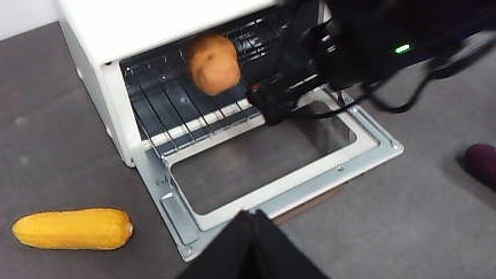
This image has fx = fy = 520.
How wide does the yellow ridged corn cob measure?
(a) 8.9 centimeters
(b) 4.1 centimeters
b
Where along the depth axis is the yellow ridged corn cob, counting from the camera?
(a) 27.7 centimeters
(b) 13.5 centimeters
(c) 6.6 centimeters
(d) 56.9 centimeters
d
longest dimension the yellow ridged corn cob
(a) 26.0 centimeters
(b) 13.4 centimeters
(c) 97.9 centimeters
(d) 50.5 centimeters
b
